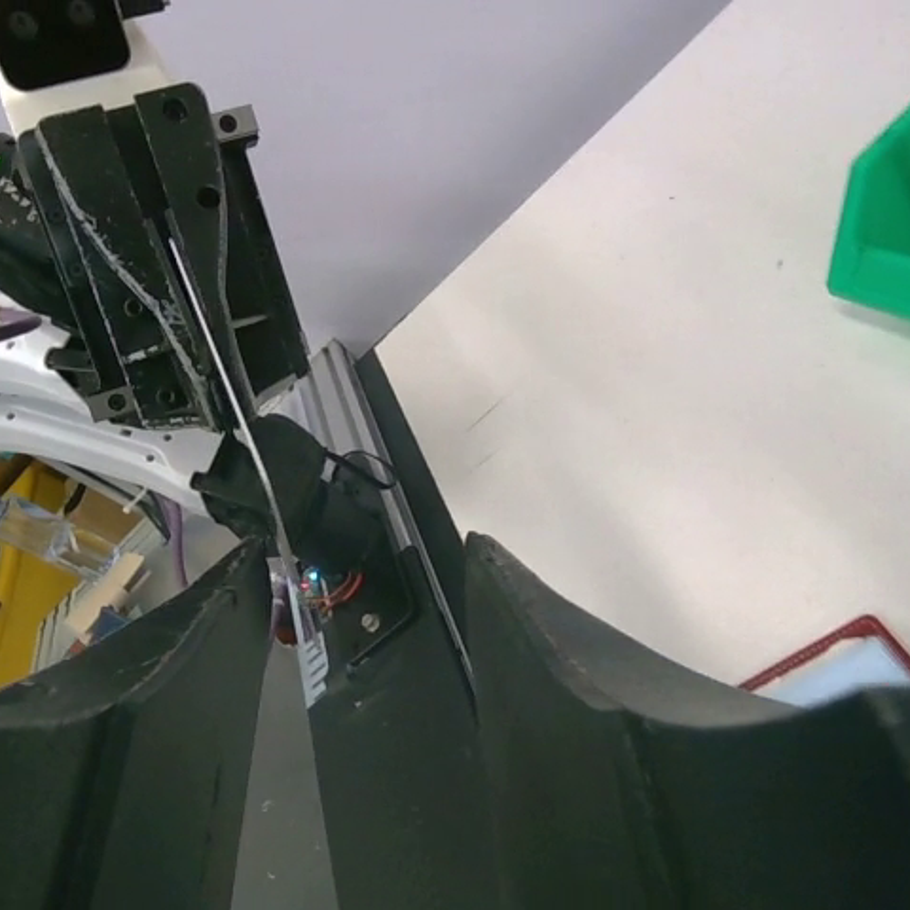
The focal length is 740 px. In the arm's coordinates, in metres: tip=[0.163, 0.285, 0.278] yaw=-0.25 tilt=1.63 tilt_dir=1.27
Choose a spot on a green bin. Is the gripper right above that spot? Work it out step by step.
Green bin: at (907, 254)
Going straight down, the gripper lands at: (824, 853)
Gap right in the picture ~ 0.146 m
Gap up in the picture ~ 0.228 m
Picture right, in the arm's axes = (cos(yaw), sin(yaw)) = (cos(-0.25), sin(-0.25)) = (0.969, -0.247)
Picture up, in the arm's axes = (-sin(yaw), cos(yaw)) = (0.247, 0.969)
Move = gap right * picture right + gap up * picture up = 0.146 * (0.969, -0.247) + 0.228 * (0.247, 0.969) = (0.198, 0.185) m
New position = tip + move = (0.163, 0.285) + (0.198, 0.185) = (0.361, 0.470) m
Distance to move = sqrt(0.198**2 + 0.185**2) = 0.271 m
Lined up (within 0.02 m)? 0.271 >= 0.02, so no
